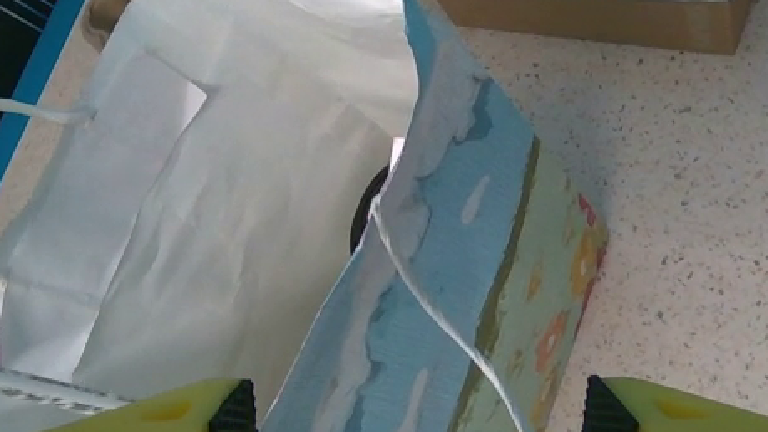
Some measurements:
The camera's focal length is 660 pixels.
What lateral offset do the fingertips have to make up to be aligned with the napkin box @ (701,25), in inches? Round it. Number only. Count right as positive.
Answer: 7
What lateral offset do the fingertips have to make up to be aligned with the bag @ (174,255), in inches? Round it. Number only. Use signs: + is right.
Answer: -4
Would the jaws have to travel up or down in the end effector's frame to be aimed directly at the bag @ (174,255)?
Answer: down
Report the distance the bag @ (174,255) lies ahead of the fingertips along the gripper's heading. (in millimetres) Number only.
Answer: 175
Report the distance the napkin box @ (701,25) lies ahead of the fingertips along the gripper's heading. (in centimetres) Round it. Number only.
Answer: 32
